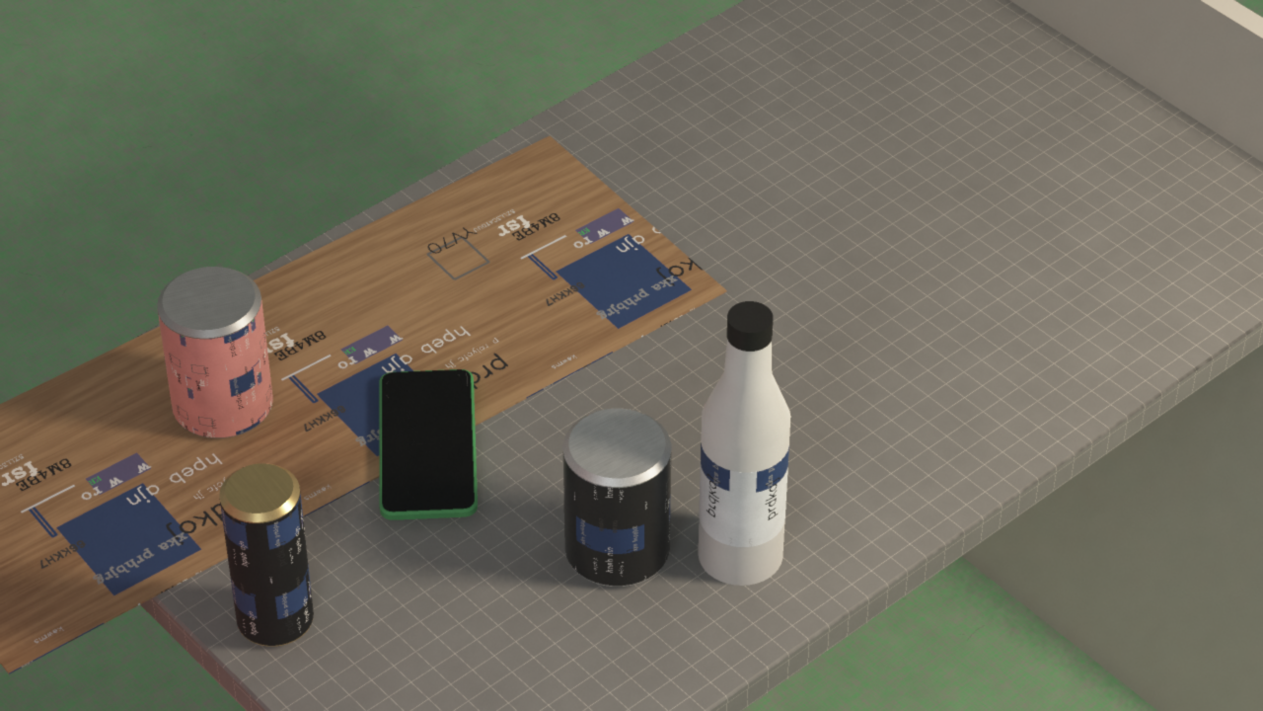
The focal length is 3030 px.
**Question:** In this picture, how far from the camera is the can at 617,497? Give it in metres. Roughly is fine.
**Answer:** 2.0 m

**Question:** i need the depth for the phone at 427,444
Give it in metres. Roughly is fine.
**Answer:** 2.2 m

**Question:** Judging from the image, how far is the can at 617,497 from pixel 239,450? Give it in metres. Roughly is fine.
**Answer:** 0.3 m

**Question:** Which of these is closer to the viewer: pixel 958,238 or the bottle at 744,457?
**Answer:** the bottle at 744,457

**Question:** Please give distance of the bottle at 744,457 from the phone at 427,444. Give it in metres. Roughly is fine.
**Answer:** 0.3 m

**Question:** Compute the norm of the vector from pixel 254,606 to pixel 657,501. Give it in metres. Roughly is fine.
**Answer:** 0.3 m

**Question:** Estimate the depth separation of pixel 141,324 relative to pixel 708,467. Give it in metres. Roughly is fine.
**Answer:** 1.3 m

